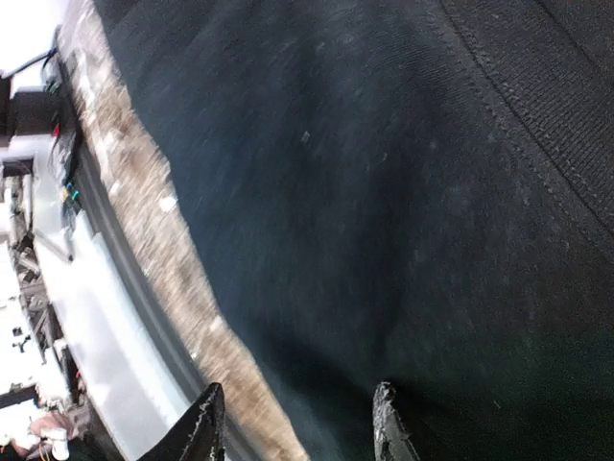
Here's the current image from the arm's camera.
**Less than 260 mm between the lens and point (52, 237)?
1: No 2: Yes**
1

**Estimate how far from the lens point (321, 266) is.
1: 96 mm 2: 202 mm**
1

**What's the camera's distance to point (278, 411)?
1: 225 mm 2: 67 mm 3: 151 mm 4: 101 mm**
3

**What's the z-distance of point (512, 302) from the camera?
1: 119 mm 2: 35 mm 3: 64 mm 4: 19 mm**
3

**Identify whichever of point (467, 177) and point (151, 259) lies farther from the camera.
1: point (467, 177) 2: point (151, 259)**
2

